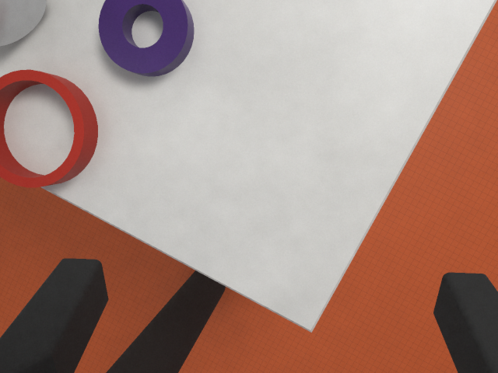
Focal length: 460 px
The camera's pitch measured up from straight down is 10°.
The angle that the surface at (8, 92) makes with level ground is 90°.
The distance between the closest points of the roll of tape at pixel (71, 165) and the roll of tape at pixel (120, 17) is 4 centimetres.
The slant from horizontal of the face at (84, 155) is 90°.
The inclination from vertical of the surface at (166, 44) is 90°.
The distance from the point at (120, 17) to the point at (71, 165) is 12 centimetres.
